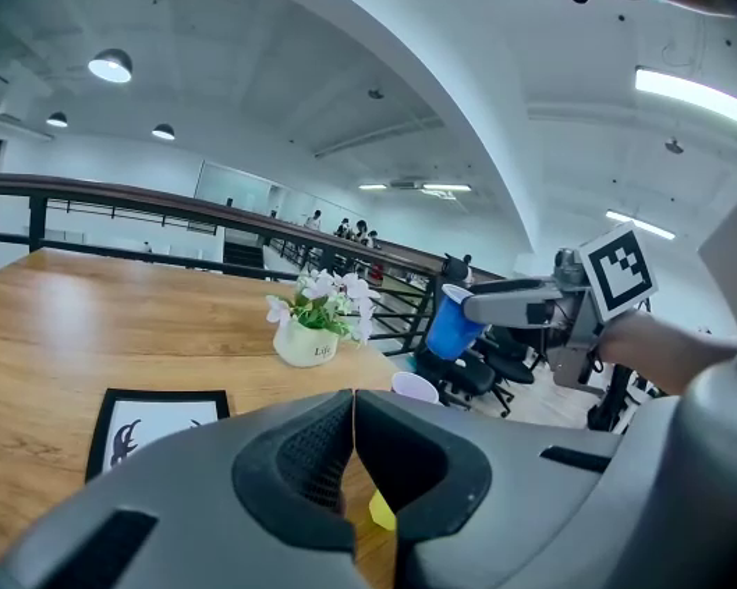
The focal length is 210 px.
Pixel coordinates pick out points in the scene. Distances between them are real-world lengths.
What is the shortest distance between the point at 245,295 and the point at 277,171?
217.48 inches

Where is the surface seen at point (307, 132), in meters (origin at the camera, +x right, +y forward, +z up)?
(-1.409, 4.181, 3.910)

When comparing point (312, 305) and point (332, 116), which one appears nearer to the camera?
point (312, 305)

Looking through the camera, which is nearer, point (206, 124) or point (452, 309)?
point (452, 309)

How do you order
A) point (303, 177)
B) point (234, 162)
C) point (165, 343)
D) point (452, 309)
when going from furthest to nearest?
point (303, 177) → point (234, 162) → point (165, 343) → point (452, 309)

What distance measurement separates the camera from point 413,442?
0.068 metres

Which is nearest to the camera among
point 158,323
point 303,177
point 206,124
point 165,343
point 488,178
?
point 165,343

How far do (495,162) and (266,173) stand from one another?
504.6cm

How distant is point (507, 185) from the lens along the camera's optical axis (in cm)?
200.9

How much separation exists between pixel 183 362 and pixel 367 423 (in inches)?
12.69

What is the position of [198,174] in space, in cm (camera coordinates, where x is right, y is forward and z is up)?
(-400.6, 368.8, 288.9)

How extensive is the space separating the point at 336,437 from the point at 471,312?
0.561 ft

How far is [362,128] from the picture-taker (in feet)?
11.967

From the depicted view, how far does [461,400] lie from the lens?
1.688m

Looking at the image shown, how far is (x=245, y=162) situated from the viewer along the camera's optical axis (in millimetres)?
4093

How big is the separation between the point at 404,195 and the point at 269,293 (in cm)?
569.8

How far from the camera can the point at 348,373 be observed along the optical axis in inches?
15.96

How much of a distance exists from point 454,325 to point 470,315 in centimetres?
3.3

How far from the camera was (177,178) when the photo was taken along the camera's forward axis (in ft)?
11.128

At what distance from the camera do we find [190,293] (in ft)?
1.408

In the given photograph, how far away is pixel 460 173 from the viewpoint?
13.236 feet

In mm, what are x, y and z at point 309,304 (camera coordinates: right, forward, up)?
(-101, 355, -17)

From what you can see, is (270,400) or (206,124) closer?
(270,400)
